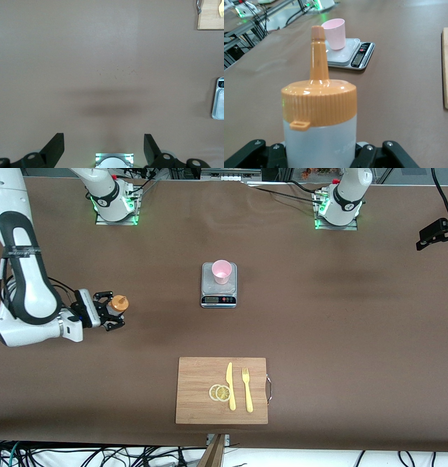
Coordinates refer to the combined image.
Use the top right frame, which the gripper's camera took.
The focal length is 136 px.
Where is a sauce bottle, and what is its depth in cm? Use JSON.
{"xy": [318, 122], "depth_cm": 7.7}
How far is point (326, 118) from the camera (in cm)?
7.9
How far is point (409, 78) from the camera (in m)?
0.37
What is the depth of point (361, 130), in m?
0.30
